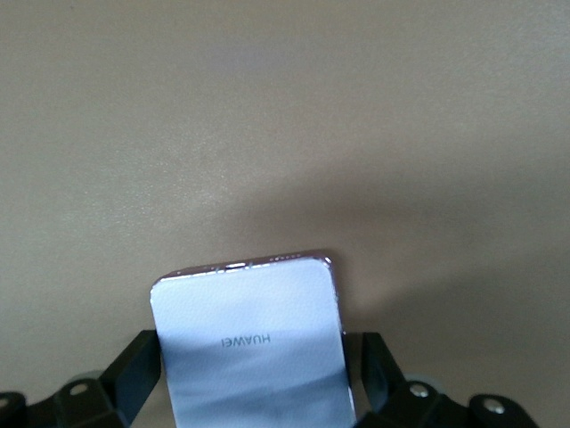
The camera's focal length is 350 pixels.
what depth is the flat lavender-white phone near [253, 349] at 13.7 centimetres.
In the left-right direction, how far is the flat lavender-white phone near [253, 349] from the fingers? 0.3 centimetres left.
